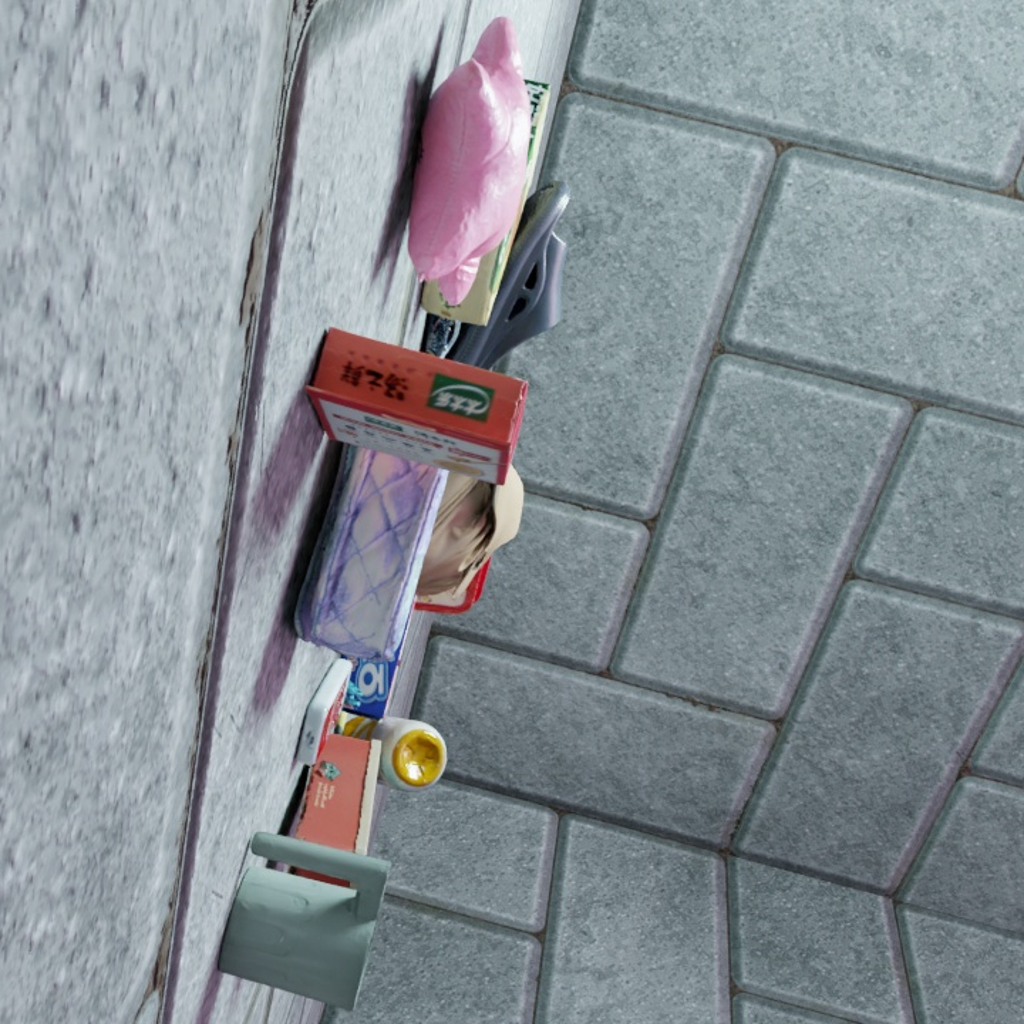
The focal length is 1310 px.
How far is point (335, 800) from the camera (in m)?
1.124
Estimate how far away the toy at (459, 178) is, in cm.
86.1
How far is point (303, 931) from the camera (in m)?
0.912
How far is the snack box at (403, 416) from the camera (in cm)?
72.8
